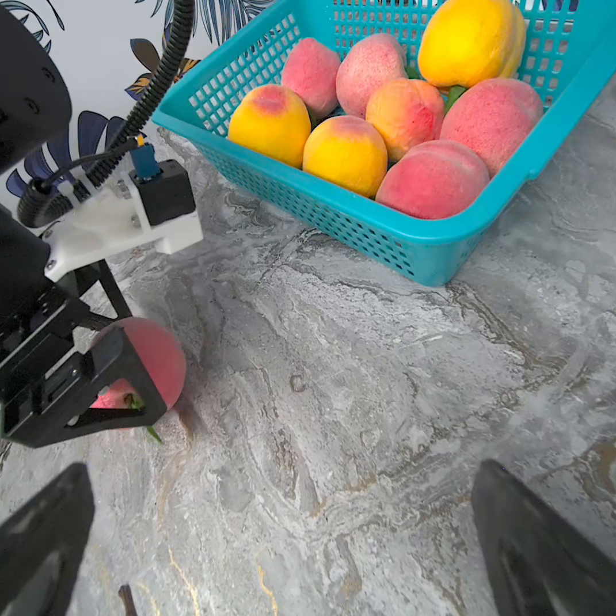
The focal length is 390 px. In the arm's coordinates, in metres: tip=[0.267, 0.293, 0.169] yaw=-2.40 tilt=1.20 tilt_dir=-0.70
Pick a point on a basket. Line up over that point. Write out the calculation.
Basket: at (349, 154)
Going straight down, the gripper lands at: (376, 564)
Offset right in the image: about 0.023 m, ignoring height (the point only appears left of the landing spot because of the viewpoint)
Offset up in the image: about 0.241 m
Image right, in the arm's axes = (cos(yaw), sin(yaw)) = (cos(-2.40), sin(-2.40)) = (-0.737, -0.675)
Image up, in the arm's axes = (-sin(yaw), cos(yaw)) = (0.675, -0.737)
Move = offset right * image right + offset up * image up = 0.023 * (-0.737, -0.675) + 0.241 * (0.675, -0.737) = (0.146, -0.193) m
Goal = tip + move = (0.267, 0.293) + (0.146, -0.193) = (0.413, 0.100) m
Distance to move = sqrt(0.146^2 + (-0.193)^2) = 0.242 m
Lined up to begin with (within 0.02 m)? 0.242 >= 0.02, so no
